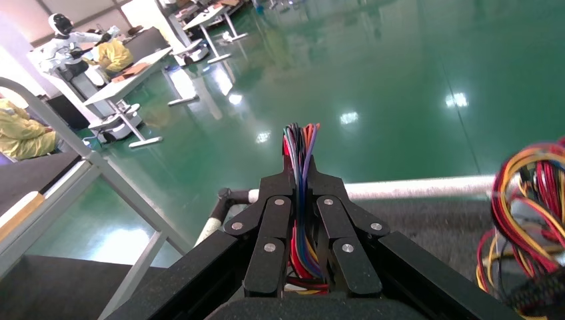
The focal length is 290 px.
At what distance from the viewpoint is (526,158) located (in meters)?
0.239

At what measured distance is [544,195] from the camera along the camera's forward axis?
23.4 centimetres

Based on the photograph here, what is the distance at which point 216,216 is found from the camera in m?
0.586

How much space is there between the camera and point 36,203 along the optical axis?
22.47 inches

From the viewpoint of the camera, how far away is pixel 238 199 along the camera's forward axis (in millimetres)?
597

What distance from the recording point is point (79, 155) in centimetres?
68.8

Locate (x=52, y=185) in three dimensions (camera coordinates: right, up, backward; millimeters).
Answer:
(-506, -49, -629)

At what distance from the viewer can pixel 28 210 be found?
0.556 m

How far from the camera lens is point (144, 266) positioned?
2.585 ft

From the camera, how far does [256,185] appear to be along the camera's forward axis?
7.047 ft
